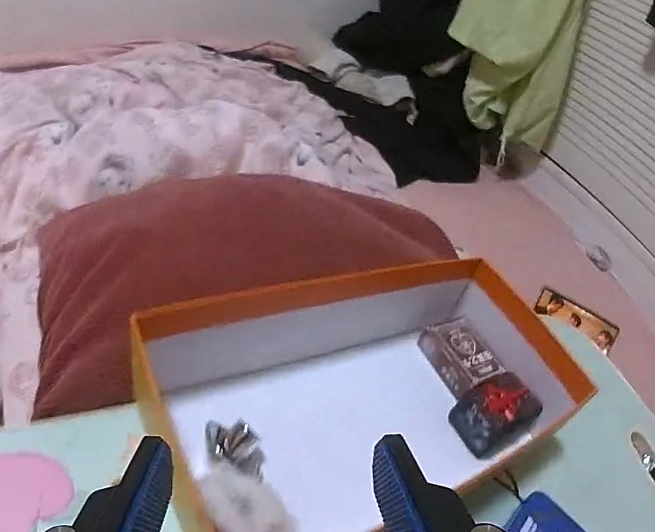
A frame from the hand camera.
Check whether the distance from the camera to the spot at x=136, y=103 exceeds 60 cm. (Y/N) Y
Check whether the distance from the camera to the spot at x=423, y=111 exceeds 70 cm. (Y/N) Y
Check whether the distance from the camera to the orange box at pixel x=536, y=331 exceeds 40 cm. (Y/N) N
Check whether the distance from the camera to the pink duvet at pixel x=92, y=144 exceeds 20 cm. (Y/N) Y
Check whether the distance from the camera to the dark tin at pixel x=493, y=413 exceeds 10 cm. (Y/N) Y
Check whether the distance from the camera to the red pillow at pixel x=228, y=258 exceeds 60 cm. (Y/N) N
